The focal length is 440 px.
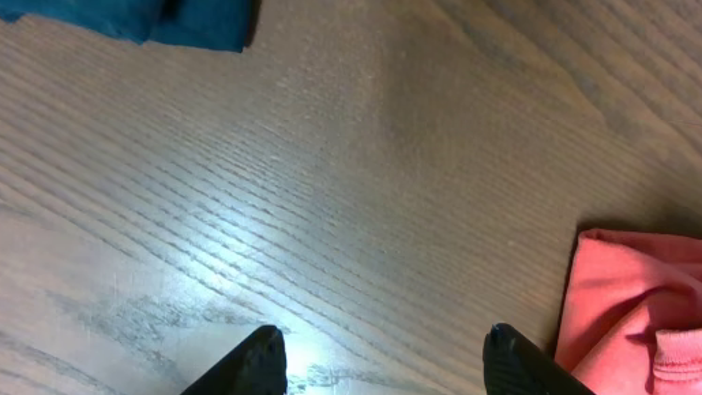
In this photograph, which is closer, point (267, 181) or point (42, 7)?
point (42, 7)

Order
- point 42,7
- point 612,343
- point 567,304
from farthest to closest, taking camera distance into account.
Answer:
point 567,304 > point 612,343 > point 42,7

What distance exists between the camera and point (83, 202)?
234 millimetres

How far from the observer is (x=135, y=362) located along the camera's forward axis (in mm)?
252

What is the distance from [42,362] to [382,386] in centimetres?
18.5

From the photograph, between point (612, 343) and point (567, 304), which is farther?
point (567, 304)

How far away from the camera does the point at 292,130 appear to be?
23.0 centimetres

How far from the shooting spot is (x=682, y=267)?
23.5cm

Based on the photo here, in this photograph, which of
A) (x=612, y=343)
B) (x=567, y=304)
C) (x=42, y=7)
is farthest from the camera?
(x=567, y=304)

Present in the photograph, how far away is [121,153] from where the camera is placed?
23.0 centimetres

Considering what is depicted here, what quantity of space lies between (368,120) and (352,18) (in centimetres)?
5.1

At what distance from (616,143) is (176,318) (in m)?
0.261

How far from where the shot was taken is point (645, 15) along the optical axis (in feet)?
0.732

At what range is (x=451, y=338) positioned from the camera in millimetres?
255

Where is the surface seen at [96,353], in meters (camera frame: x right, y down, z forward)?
(-0.137, 0.084, 0.250)

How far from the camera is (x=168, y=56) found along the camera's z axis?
222 mm

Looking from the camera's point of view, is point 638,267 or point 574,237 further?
point 574,237

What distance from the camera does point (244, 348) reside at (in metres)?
0.082

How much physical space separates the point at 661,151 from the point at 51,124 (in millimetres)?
324

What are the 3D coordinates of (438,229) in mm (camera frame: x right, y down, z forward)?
(49, 18, 243)

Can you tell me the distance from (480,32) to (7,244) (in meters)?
0.265

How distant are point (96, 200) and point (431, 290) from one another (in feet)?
0.600

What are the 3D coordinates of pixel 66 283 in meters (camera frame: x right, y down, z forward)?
(-0.148, 0.045, 0.242)
